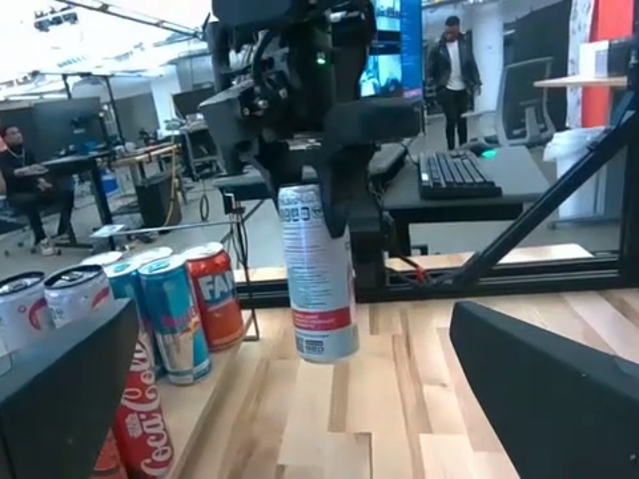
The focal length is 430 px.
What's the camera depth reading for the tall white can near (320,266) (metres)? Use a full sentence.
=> From the lens, the tall white can near (320,266) is about 0.358 metres away.
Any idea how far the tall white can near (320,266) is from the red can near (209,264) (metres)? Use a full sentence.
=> Between the tall white can near (320,266) and the red can near (209,264), the distance is 0.178 metres.
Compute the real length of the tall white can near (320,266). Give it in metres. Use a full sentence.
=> Lengthwise, the tall white can near (320,266) comes in at around 0.154 metres.
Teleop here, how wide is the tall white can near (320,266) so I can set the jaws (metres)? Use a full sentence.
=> A grasp on the tall white can near (320,266) requires a jaw opening of about 0.055 metres.
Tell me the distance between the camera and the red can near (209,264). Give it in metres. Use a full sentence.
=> The camera depth at the red can near (209,264) is 0.500 metres.
